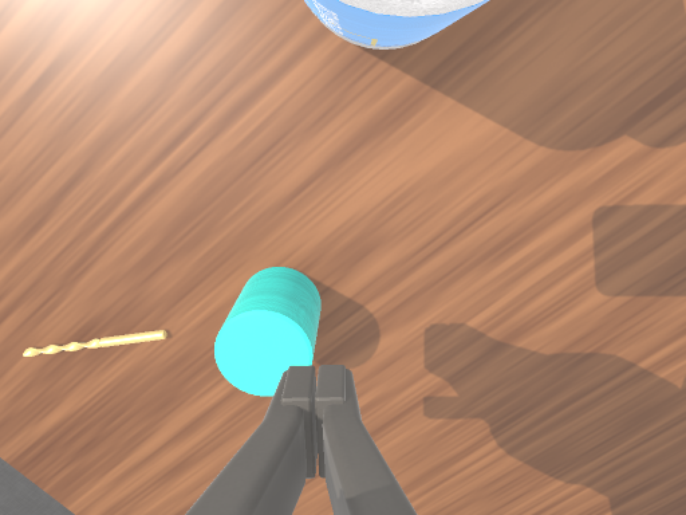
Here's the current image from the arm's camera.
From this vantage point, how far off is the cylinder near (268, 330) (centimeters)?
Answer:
15.4 cm
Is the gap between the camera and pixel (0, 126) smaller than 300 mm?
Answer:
Yes
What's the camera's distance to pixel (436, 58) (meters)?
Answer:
0.163 m
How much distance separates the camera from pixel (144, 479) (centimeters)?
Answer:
22.8 cm
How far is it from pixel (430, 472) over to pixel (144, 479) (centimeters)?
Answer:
13.3 cm
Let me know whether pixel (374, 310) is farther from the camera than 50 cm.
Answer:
No
